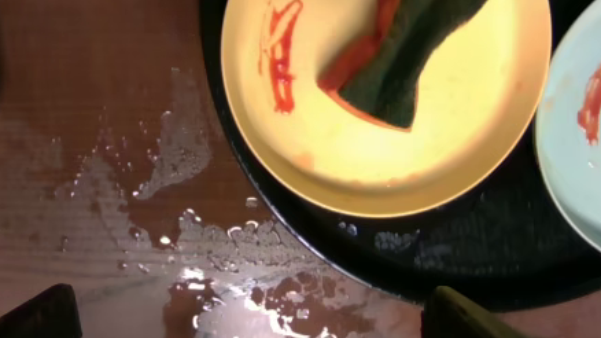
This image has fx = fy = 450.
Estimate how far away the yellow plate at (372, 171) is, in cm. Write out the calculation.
True size ≈ 18.4 cm
Edges: (221, 60), (548, 60)
Size in pixels = 548 - 221 = 327 px
Distance from the camera = focal length · true size / size in pixels = 450 · 18.4 / 327 = 25.3 cm
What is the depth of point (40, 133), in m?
0.259
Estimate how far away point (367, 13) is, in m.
0.255
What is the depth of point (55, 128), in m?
0.259
